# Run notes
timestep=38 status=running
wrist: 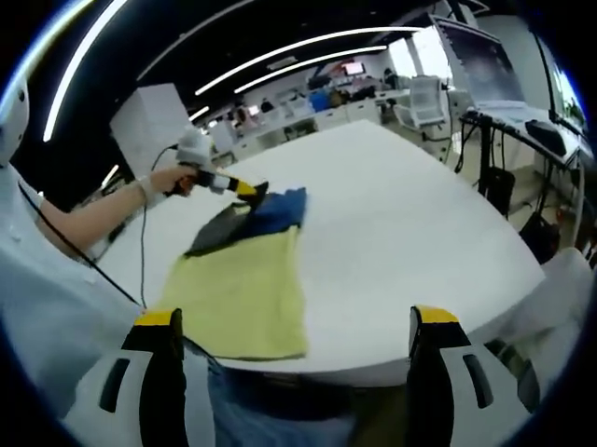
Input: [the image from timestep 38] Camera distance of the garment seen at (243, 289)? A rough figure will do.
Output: 0.31m
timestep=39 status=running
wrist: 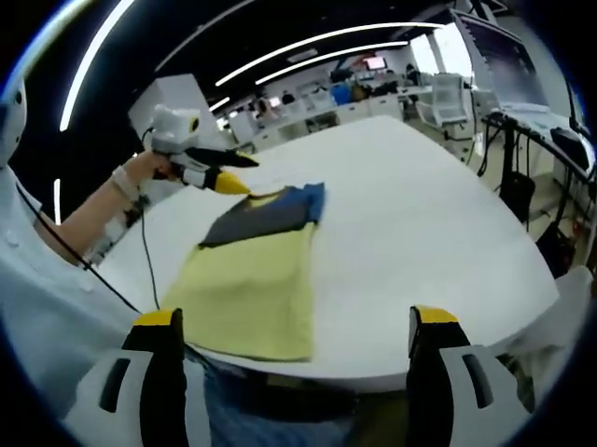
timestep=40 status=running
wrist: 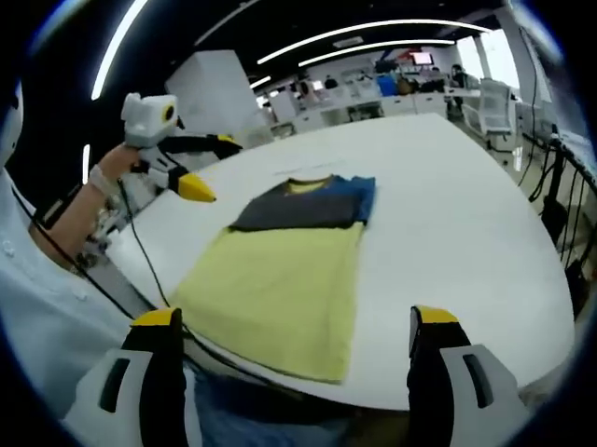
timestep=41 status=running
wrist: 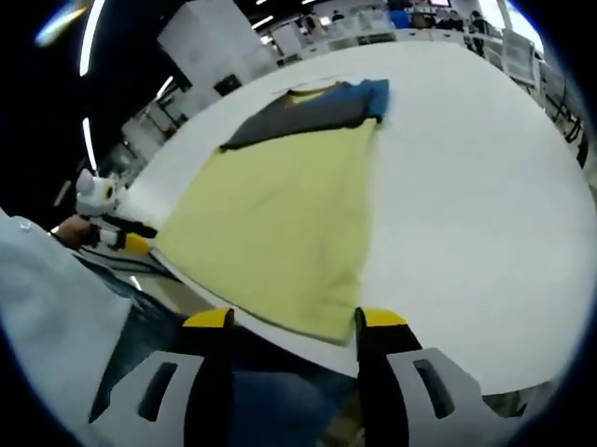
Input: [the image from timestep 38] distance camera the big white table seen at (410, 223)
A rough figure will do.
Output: 0.28m
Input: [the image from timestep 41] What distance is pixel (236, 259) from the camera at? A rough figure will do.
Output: 0.19m
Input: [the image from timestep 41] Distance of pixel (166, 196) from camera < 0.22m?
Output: no
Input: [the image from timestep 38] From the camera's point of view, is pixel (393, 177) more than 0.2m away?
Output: yes
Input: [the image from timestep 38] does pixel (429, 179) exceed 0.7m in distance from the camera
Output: no
